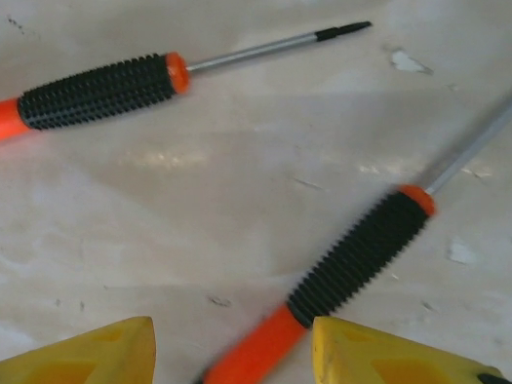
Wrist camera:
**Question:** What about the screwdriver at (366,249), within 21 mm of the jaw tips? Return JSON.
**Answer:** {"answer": false}

